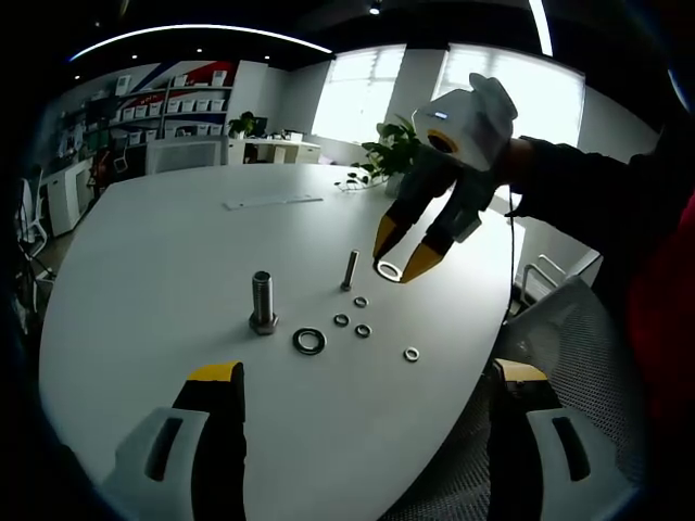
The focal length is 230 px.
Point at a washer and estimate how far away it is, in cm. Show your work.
Location: (312, 331)
Endpoints: (293, 341), (326, 341)
Size in pixels = 326 − 293 = 33 px
Real size ≈ 3.5 cm
Depth = focal length × real size / size in pixels = 230 × 3.5 / 33 = 24.4 cm
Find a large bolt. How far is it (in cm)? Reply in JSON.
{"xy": [264, 320], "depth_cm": 21.7}
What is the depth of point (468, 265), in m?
0.526
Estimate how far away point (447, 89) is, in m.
2.101
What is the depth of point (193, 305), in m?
0.218
